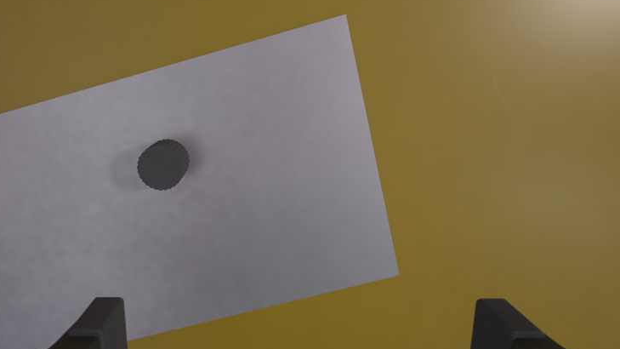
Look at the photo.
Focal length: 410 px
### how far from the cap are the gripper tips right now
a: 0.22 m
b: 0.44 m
a: 0.22 m

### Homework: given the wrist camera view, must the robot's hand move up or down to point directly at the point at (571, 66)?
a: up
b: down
a: up

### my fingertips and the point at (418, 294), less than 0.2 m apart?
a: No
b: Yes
a: No

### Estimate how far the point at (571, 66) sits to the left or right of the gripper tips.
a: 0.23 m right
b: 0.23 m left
a: 0.23 m right

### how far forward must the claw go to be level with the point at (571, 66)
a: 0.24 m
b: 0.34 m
a: 0.24 m

